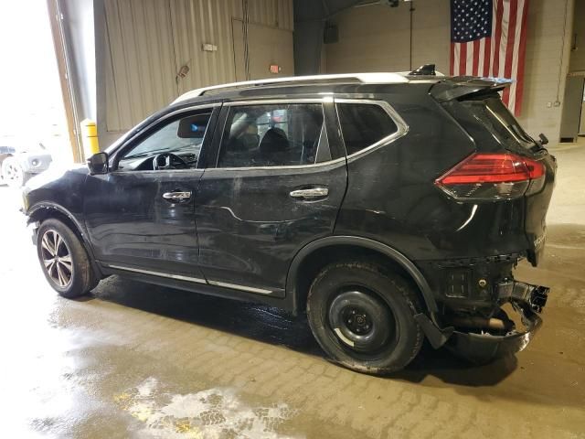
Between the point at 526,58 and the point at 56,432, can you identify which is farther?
the point at 526,58

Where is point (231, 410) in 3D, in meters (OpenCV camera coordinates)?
(-0.35, 1.09, 2.49)

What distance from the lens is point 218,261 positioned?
10.2 feet

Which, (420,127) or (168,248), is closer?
(420,127)

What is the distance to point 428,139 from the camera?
92.4 inches

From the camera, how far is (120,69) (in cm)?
794

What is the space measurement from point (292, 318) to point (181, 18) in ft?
24.9

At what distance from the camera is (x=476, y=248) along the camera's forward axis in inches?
88.5

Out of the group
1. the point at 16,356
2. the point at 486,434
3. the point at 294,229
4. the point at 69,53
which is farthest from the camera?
the point at 69,53

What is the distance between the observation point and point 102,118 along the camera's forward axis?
306 inches

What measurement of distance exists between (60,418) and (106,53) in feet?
22.3

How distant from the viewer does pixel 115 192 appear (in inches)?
139

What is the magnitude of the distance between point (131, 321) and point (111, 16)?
244 inches

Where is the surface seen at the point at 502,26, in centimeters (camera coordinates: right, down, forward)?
(599, -552, 1242)

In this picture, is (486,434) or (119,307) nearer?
(486,434)

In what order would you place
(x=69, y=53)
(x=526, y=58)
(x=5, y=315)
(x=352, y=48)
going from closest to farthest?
(x=5, y=315) < (x=69, y=53) < (x=526, y=58) < (x=352, y=48)

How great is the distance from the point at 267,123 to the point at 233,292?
1221mm

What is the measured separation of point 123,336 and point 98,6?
6234mm

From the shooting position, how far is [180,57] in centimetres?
904

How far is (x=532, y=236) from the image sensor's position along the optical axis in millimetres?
2350

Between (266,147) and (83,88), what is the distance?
20.1 ft

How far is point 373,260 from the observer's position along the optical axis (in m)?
2.59

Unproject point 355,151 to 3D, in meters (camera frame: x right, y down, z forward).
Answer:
(0.36, -0.40, 2.54)
